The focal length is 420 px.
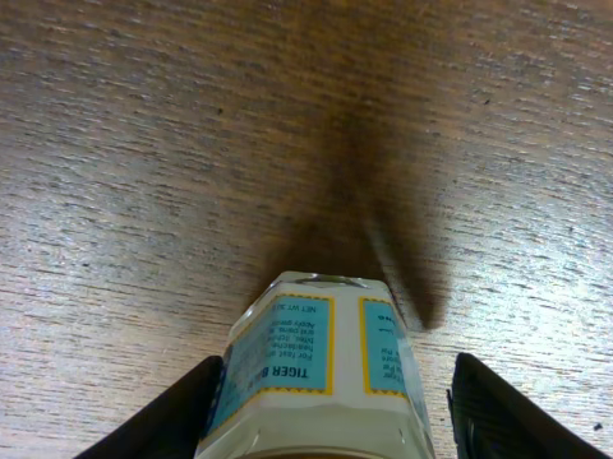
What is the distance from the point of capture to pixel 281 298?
78 millimetres

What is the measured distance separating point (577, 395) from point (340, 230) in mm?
87

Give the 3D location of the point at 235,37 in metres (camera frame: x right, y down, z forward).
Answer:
(-0.011, -0.029, 0.065)

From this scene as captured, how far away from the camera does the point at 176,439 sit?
2.72 inches

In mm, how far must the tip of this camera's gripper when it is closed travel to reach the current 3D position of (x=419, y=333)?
22

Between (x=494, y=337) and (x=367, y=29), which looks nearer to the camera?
(x=367, y=29)

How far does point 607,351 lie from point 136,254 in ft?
0.378

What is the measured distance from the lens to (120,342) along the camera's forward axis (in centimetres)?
10.7

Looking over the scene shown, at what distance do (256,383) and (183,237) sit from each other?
0.036 metres

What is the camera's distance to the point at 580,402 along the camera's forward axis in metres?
0.110

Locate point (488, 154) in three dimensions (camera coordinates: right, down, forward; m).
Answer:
(0.033, -0.013, 0.072)

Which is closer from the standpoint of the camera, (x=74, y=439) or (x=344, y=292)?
(x=344, y=292)

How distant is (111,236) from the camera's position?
0.088 meters

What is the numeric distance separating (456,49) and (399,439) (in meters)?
0.061

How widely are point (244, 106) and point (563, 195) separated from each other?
0.061 metres

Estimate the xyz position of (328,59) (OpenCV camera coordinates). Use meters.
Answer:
(0.004, -0.027, 0.065)

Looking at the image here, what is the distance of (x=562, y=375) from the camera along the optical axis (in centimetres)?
10.4

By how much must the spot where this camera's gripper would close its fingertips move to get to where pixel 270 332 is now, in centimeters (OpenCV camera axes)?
(-1.4, -1.6, -2.3)

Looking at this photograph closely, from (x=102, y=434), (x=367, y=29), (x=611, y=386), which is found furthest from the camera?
(x=102, y=434)

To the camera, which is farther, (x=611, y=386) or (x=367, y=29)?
(x=611, y=386)

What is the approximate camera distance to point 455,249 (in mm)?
84

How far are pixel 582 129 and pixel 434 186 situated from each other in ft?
0.089

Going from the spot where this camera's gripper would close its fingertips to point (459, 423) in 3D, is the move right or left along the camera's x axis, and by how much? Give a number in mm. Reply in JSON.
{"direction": "right", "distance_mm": 25}

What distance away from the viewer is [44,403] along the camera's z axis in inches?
4.84

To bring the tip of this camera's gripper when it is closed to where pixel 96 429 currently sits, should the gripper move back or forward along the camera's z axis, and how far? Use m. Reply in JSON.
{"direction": "forward", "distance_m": 0.034}

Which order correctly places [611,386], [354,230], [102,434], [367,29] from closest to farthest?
1. [367,29]
2. [354,230]
3. [611,386]
4. [102,434]

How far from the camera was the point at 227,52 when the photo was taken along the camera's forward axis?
66mm
